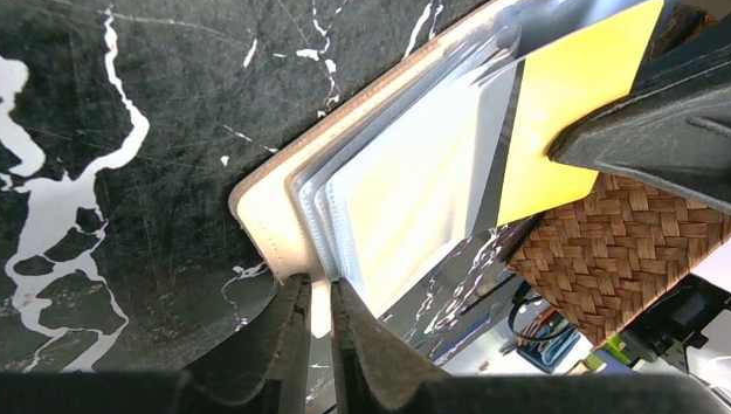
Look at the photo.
**Question:** Compute the depth of the point at (331, 274) in camera coordinates.
A) 0.239 metres
B) 0.134 metres
**Answer:** B)

**Question:** Depth estimate for the point at (470, 28), please.
A) 0.382 metres
B) 0.693 metres
C) 0.210 metres
D) 0.116 metres
**Answer:** D)

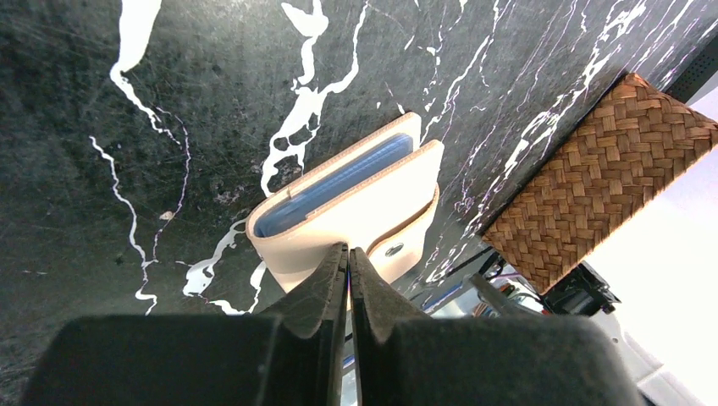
**Question:** Compute the depth of the point at (544, 94) in camera coordinates.
A) 0.932 metres
B) 0.210 metres
C) 0.442 metres
**Answer:** B)

**Question:** Depth estimate for the point at (166, 56), please.
A) 0.120 metres
B) 0.324 metres
C) 0.197 metres
D) 0.073 metres
**Answer:** D)

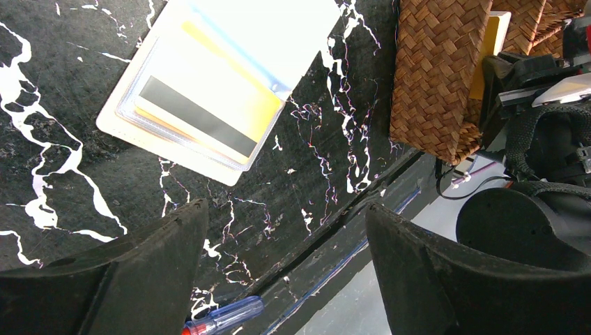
**Question:** Compute the depth of the point at (459, 36) in camera coordinates.
A) 0.386 metres
B) 0.235 metres
**Answer:** B)

**Question:** Depth estimate for the point at (210, 189), please.
A) 0.485 metres
B) 2.184 metres
C) 0.229 metres
D) 1.029 metres
**Answer:** C)

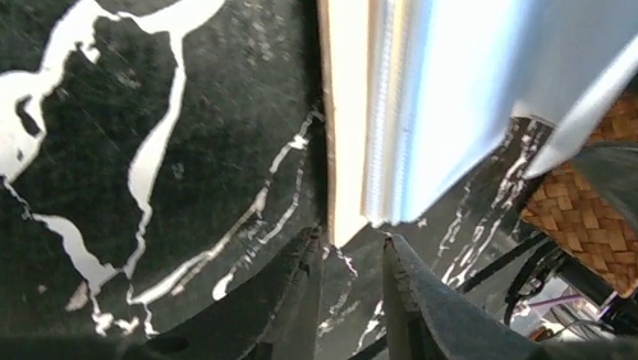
**Question:** Compute the depth of the point at (166, 268) in camera coordinates.
A) 0.036 metres
B) 0.272 metres
C) 0.071 metres
D) 0.139 metres
**Answer:** D)

**Question:** Depth estimate for the point at (76, 272), please.
A) 0.060 metres
B) 0.119 metres
C) 0.085 metres
D) 0.043 metres
**Answer:** B)

